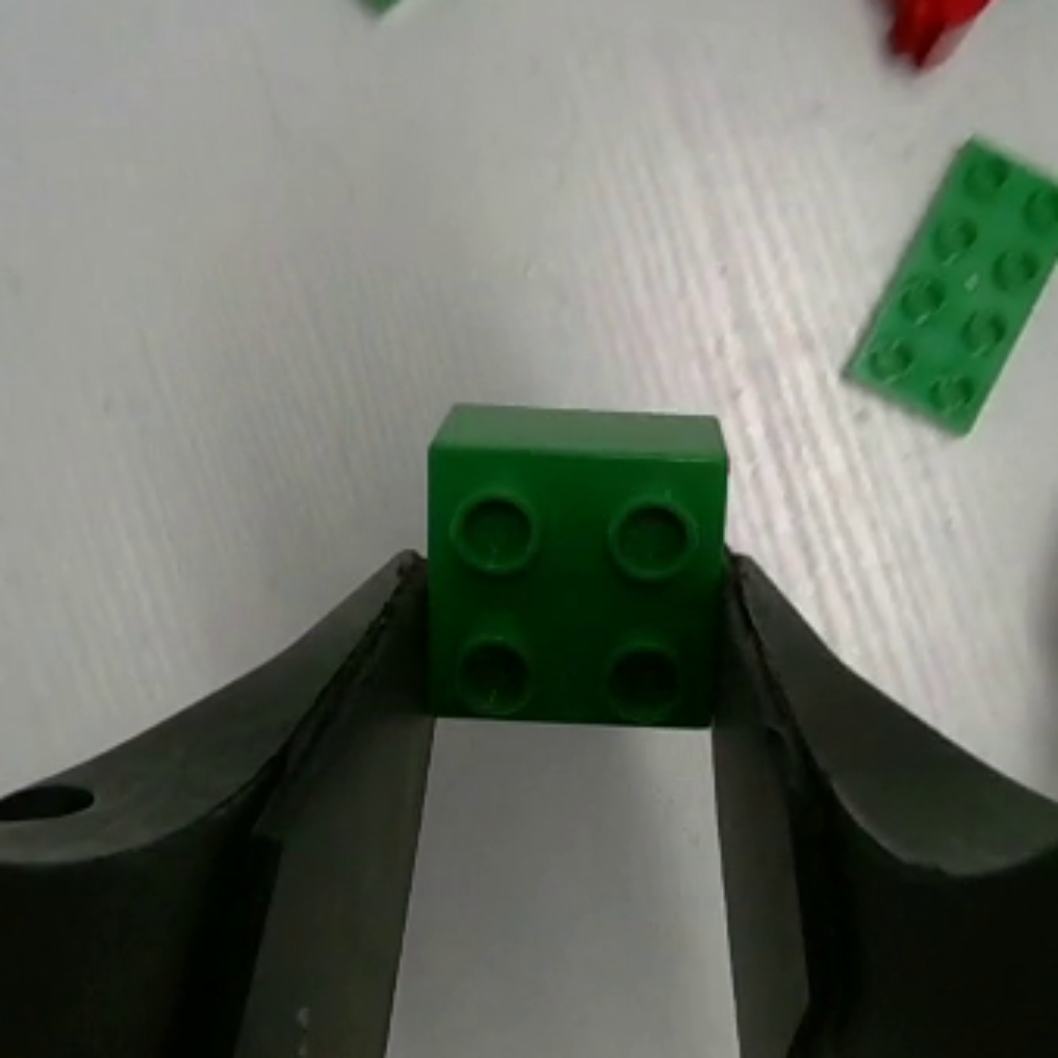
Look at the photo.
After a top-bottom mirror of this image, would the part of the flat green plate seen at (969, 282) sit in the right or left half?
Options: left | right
right
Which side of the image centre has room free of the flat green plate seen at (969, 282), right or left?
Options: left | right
left
